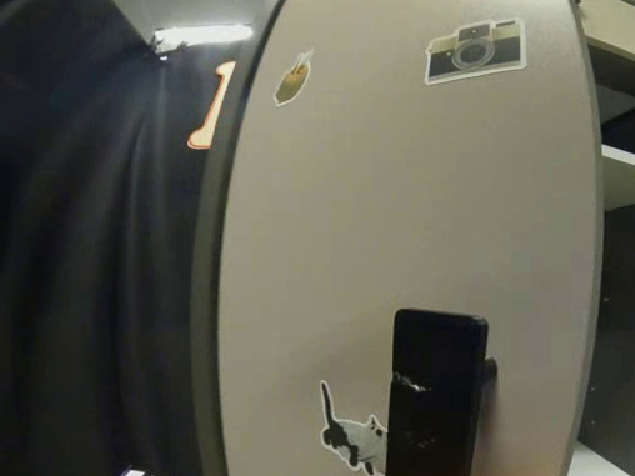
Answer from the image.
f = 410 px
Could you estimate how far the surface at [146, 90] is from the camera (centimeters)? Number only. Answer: 47.1
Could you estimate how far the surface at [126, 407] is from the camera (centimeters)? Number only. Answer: 40.4
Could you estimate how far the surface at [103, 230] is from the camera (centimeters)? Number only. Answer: 43.2
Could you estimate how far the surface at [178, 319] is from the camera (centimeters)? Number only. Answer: 41.9
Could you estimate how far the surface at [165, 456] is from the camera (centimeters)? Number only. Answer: 39.5
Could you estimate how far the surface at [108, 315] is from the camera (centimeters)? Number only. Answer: 42.1
